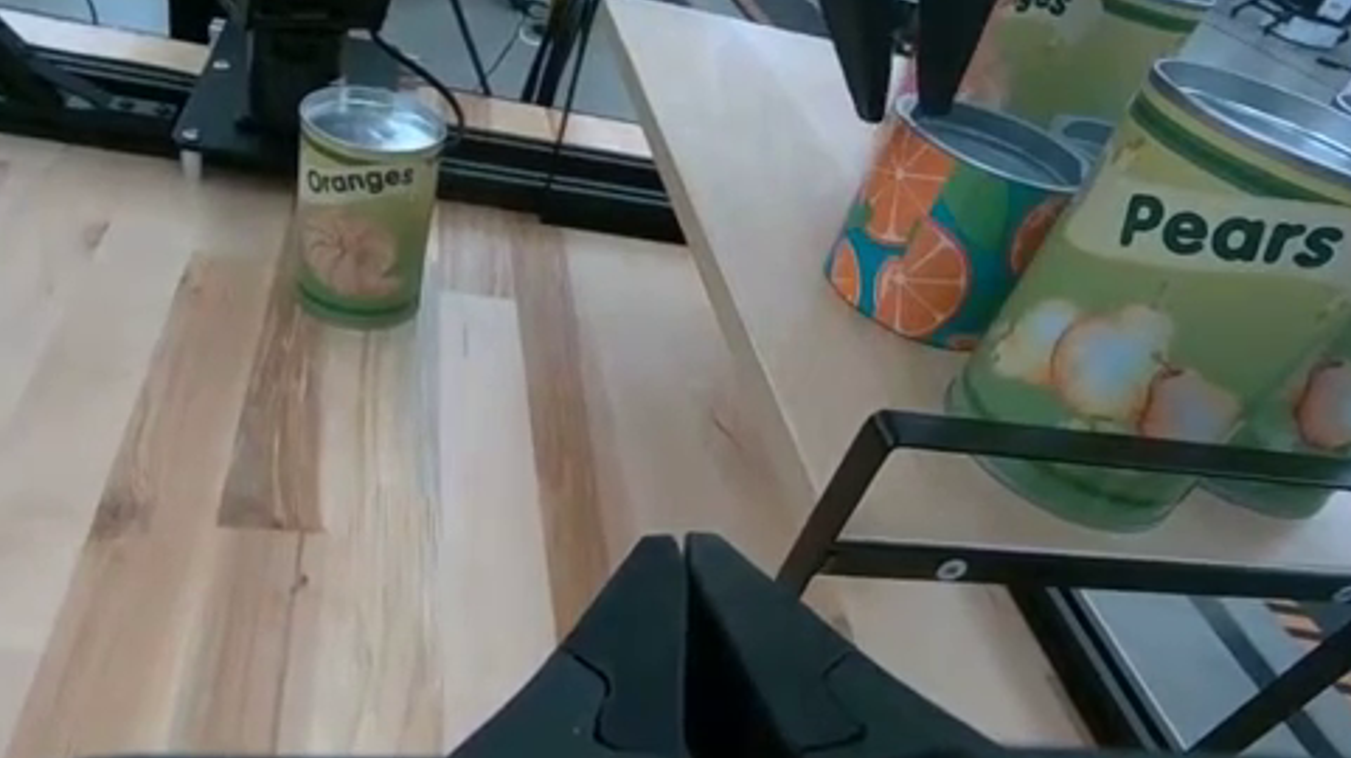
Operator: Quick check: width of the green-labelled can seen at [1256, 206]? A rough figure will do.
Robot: 6 centimeters
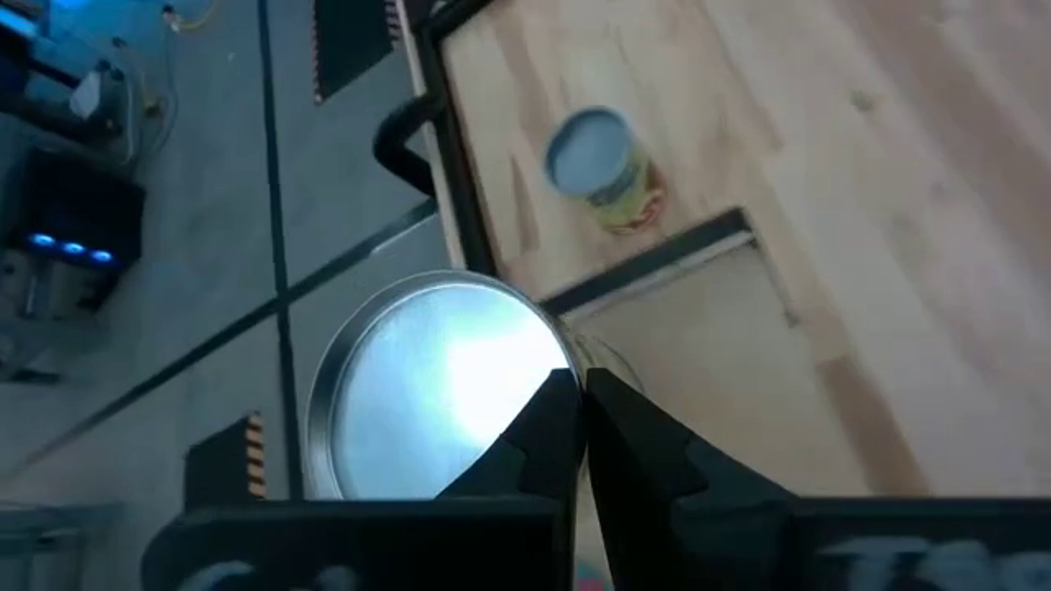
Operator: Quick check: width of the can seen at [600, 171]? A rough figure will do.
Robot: 5 centimeters
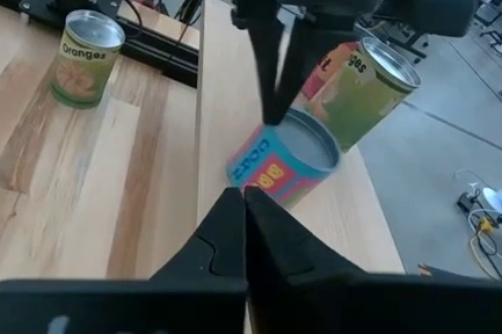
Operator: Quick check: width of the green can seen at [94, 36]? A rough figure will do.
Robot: 6 centimeters
